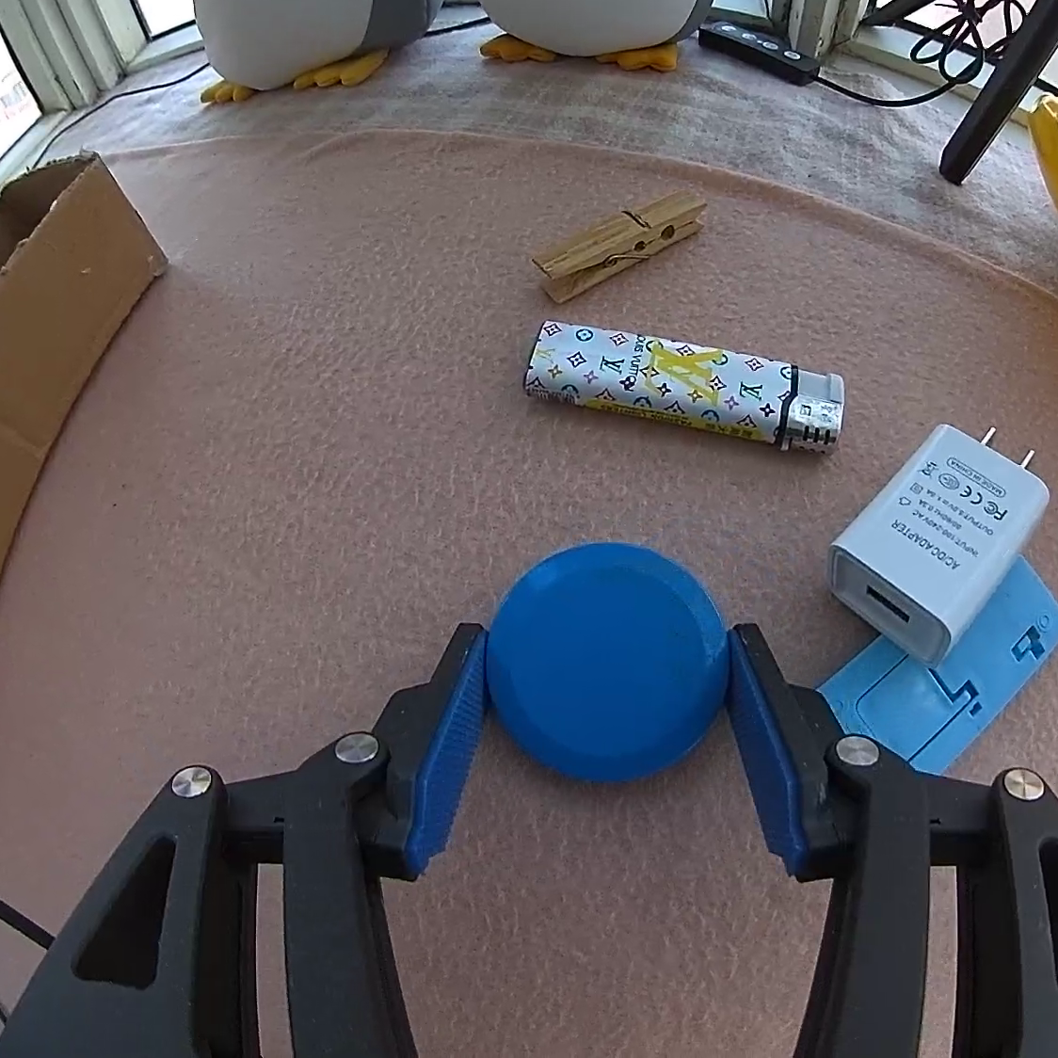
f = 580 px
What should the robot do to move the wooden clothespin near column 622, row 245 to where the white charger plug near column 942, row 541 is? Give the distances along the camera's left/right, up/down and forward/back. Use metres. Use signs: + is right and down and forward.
[+0.065, +0.083, -0.055]
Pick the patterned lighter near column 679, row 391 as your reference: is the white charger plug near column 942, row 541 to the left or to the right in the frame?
right
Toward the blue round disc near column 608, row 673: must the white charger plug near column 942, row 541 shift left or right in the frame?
left
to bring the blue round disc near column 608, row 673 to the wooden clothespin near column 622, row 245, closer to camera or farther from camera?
farther
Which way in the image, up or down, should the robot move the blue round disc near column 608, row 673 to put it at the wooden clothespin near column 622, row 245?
up
